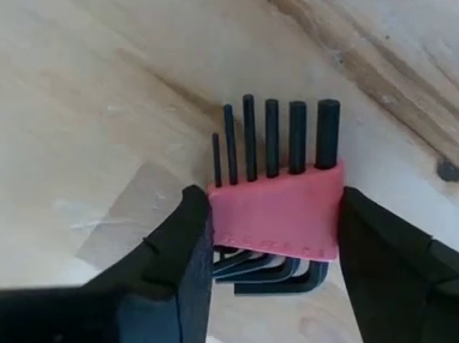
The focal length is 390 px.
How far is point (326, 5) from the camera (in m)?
0.094
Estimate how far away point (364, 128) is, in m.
0.105
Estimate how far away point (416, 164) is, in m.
0.109
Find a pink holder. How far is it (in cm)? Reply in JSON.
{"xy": [275, 214], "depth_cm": 10.2}
